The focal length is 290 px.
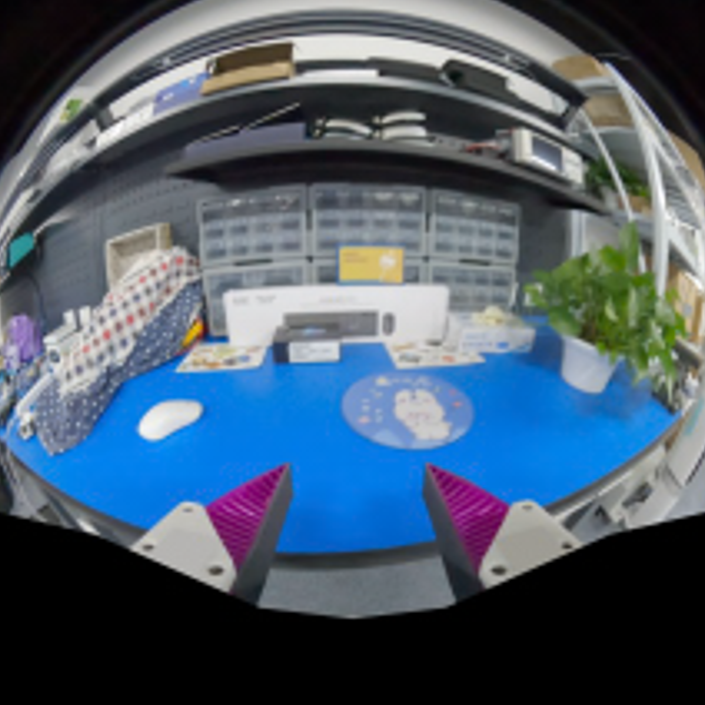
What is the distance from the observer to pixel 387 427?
1.356ft

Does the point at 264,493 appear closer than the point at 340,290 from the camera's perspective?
Yes

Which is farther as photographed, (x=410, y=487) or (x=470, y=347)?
(x=470, y=347)

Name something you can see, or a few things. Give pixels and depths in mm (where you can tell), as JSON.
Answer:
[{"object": "potted green plant", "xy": [606, 310]}, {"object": "small white mouse", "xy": [171, 417], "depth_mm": 384}, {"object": "round clear dish", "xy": [407, 407]}, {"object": "white keyboard", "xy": [327, 320], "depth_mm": 669}, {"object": "checkered cloth", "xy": [108, 327], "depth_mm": 468}, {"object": "blue mat", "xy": [297, 467]}]

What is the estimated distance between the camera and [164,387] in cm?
50.5

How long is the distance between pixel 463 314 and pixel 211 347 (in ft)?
2.13

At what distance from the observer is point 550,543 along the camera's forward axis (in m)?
0.06

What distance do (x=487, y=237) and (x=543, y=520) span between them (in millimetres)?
751

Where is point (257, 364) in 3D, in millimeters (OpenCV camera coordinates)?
(-203, 25, 603)

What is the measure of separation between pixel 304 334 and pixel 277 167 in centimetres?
49.7

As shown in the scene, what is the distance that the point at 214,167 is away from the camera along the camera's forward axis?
1.622 ft

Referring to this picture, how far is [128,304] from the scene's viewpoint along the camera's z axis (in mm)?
512

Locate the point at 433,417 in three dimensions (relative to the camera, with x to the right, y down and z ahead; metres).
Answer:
(0.126, 0.100, 0.431)

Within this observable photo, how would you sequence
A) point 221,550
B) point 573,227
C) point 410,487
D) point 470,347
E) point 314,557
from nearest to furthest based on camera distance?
1. point 221,550
2. point 314,557
3. point 410,487
4. point 470,347
5. point 573,227

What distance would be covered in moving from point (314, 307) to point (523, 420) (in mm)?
492

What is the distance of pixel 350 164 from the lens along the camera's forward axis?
0.69 meters

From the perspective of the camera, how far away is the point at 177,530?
7.5 cm

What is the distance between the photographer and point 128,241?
0.69 m
